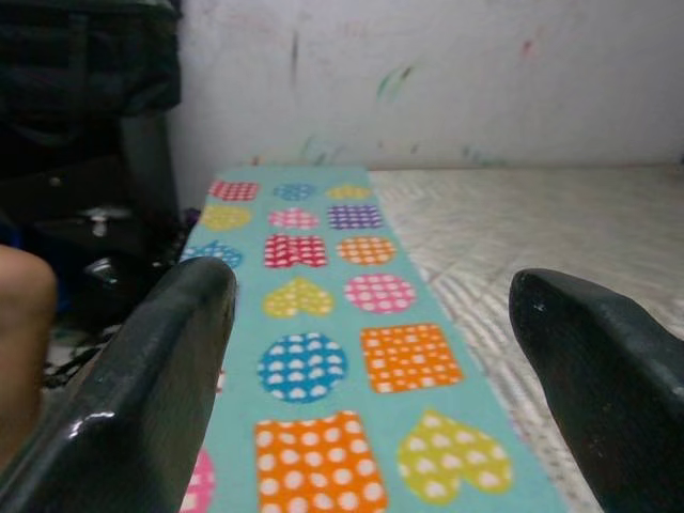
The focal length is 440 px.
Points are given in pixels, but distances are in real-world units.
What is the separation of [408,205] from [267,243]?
425 millimetres

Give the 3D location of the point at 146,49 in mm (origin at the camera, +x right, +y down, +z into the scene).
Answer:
(-419, -429, 907)

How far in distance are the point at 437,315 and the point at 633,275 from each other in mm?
452

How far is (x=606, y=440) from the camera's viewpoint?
69 millimetres

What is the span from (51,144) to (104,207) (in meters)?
0.17

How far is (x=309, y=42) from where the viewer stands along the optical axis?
1.27m

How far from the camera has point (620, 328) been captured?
6.8 cm

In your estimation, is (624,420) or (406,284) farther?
(406,284)

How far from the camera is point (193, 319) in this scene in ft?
0.24

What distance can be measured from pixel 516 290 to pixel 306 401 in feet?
1.68

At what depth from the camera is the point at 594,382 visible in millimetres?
71

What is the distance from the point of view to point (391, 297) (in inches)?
30.97

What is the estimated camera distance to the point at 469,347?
2.201 feet

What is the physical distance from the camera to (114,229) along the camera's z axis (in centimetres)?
107.3

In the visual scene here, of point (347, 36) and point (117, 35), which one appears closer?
point (117, 35)

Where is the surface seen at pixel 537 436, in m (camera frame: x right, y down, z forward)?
(0.232, 0.222, 0.529)

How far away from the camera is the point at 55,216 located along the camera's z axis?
1017 mm

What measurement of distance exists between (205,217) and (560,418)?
3.371 feet

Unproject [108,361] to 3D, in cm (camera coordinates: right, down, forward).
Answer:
(-3.4, 1.5, 6.1)

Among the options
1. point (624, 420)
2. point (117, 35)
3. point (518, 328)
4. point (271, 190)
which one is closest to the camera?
point (624, 420)

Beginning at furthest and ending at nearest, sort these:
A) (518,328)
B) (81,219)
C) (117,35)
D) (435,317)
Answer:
1. (81,219)
2. (117,35)
3. (435,317)
4. (518,328)

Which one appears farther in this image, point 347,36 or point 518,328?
point 347,36

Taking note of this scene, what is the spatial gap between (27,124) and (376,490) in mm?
973
